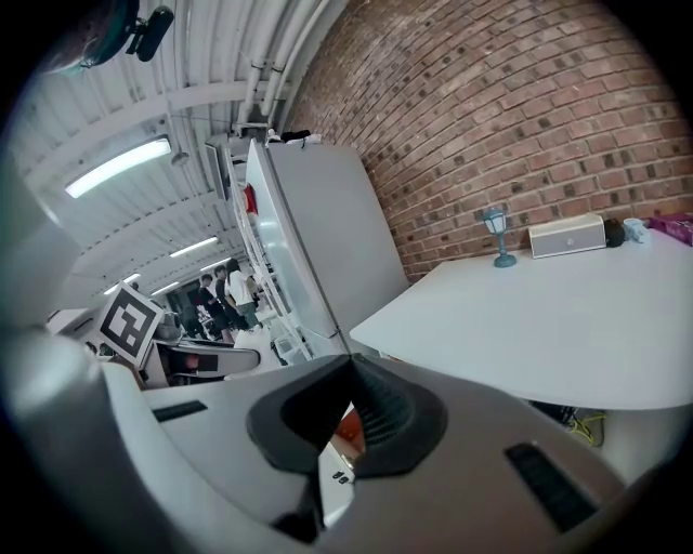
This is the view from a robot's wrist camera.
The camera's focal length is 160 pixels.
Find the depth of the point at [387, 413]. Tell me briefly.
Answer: In camera coordinates, the point at [387, 413] has a depth of 6.7 cm.
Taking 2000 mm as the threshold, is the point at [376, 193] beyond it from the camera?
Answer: No.
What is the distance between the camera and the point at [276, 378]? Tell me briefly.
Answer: The point at [276, 378] appears at a camera distance of 7.1 cm.
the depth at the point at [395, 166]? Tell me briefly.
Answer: The point at [395, 166] lies at roughly 73.7 cm from the camera.
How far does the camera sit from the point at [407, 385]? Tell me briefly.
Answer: Measured from the camera, the point at [407, 385] is 6.6 cm away.
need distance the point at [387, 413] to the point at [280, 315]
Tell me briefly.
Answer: The distance from the point at [387, 413] to the point at [280, 315] is 174.8 cm.
